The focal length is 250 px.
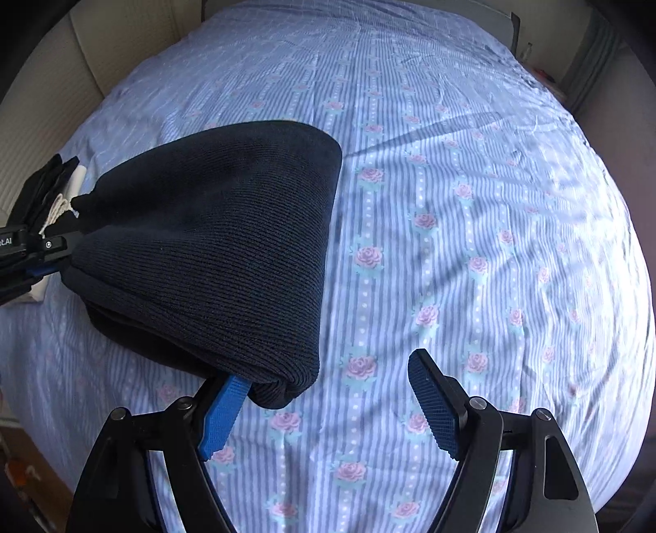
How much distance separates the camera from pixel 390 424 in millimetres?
170

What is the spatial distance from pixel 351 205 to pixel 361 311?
9.6 cm

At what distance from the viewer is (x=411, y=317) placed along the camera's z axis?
0.193 metres

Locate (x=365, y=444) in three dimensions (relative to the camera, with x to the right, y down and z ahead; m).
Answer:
(0.027, 0.124, 0.165)

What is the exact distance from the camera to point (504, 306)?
198 millimetres

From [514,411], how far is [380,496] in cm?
14.5

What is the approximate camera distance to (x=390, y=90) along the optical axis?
11.56 inches

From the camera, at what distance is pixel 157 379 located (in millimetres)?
173

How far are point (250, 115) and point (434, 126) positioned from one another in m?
0.243

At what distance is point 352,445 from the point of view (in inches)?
6.46

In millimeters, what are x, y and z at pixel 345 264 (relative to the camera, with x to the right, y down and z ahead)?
(12, -14, 205)

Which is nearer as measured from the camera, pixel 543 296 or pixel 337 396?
pixel 337 396

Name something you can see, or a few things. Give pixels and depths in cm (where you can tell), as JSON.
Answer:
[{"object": "floral striped bedsheet", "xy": [451, 246], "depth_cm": 21.3}, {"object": "folded dark knit pants", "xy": [213, 246]}]

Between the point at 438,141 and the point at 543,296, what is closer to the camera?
the point at 543,296

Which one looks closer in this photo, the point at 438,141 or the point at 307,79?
the point at 438,141

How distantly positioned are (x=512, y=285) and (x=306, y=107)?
317 mm

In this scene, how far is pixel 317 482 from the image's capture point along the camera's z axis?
0.503ft

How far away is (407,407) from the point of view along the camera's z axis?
0.175m
